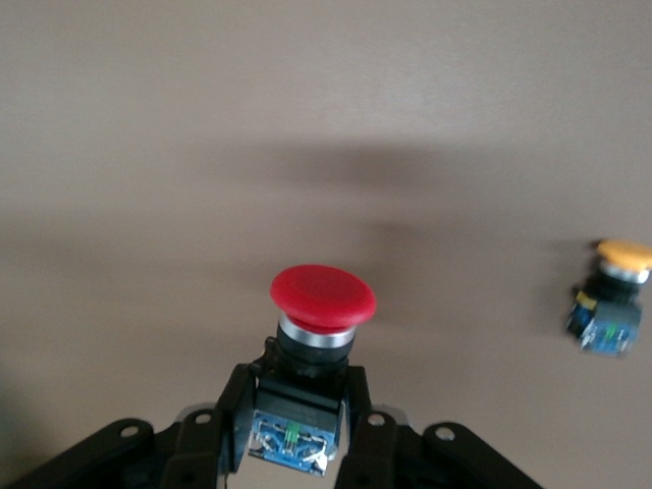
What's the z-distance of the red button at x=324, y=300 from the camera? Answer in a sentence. In this image, the depth of the red button at x=324, y=300 is roughly 14 cm.
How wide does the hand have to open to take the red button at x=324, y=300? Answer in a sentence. In reality, the red button at x=324, y=300 is 4 cm wide.
